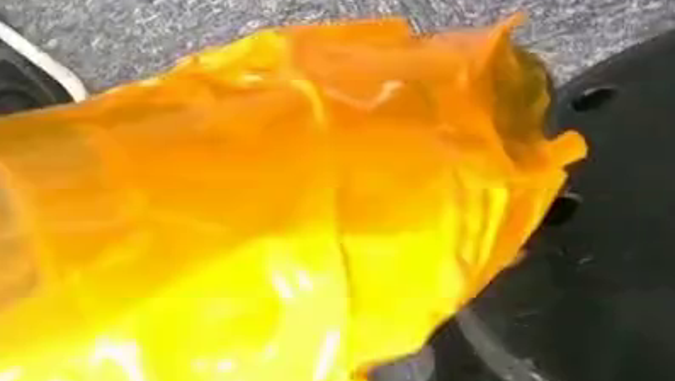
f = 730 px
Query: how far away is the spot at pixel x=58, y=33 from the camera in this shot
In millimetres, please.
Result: 966 millimetres from the camera.
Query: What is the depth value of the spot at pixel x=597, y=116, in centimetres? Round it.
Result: Roughly 13 centimetres from the viewpoint.
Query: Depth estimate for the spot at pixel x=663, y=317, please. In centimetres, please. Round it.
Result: The depth is 9 centimetres.
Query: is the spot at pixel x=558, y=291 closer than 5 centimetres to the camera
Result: no
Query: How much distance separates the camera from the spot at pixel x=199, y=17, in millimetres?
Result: 848 millimetres or so.
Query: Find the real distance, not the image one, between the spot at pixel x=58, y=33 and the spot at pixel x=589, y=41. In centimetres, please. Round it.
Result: Looks like 68 centimetres.
